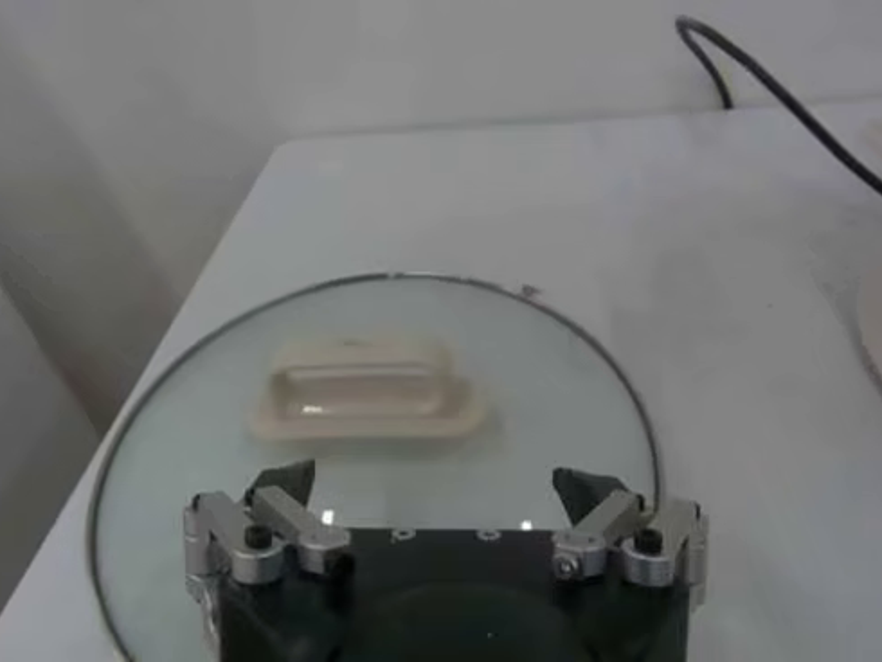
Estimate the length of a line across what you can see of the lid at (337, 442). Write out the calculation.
Real size ≈ 28.5 cm
Edge pixels: (91, 534), (598, 347)
Apparent size = √((598 - 91)² + (534 - 347)²) = 540 px
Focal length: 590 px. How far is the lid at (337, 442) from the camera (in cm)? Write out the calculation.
Distance from the camera = focal length · real size / apparent size = 590 · 28.5 / 540 = 31.1 cm
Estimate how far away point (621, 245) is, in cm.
42.2
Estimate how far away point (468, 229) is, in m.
0.46
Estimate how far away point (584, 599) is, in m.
0.14
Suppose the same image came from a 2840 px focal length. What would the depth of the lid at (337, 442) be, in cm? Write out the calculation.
Distance from the camera = focal length · real size / apparent size = 2840 · 28.5 / 540 = 149.9 cm
